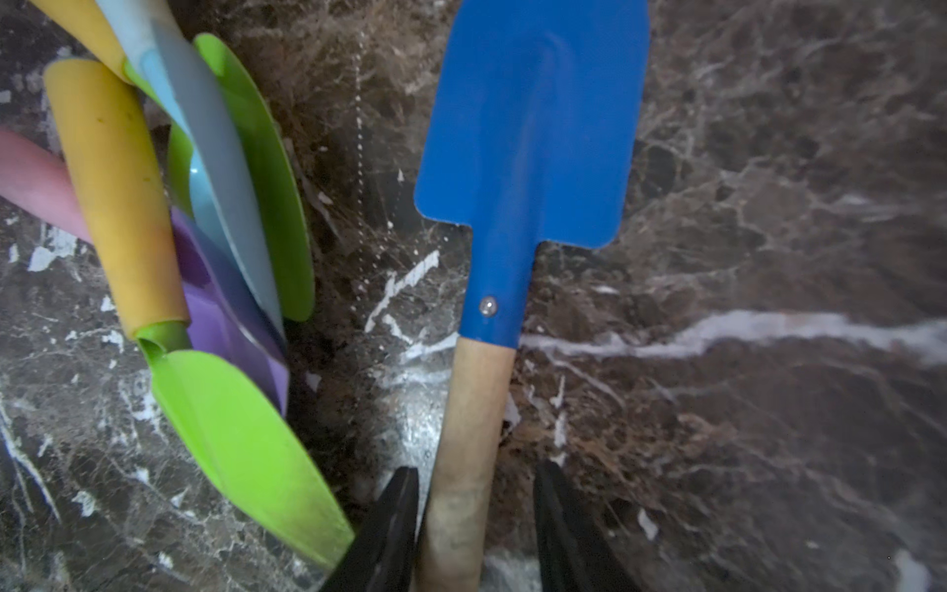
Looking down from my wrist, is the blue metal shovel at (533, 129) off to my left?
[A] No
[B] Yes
[A]
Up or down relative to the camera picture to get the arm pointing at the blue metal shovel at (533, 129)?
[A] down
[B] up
[B]
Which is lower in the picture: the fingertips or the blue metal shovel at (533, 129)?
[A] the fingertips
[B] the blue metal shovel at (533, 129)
[A]
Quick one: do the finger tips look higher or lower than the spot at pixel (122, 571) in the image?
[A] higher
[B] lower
[A]
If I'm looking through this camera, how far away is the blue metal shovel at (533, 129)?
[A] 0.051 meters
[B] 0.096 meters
[B]
